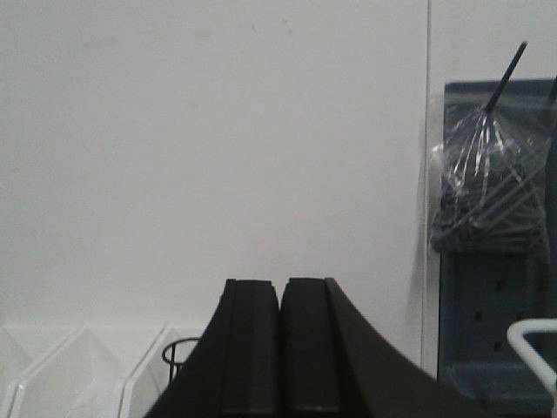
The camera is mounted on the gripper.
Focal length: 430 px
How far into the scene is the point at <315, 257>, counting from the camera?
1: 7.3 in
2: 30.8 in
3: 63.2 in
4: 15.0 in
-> 2
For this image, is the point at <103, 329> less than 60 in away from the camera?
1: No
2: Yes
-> 2
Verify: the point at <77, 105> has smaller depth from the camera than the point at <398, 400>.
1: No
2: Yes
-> 1
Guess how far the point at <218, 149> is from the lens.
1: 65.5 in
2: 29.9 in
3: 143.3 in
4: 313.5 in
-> 2
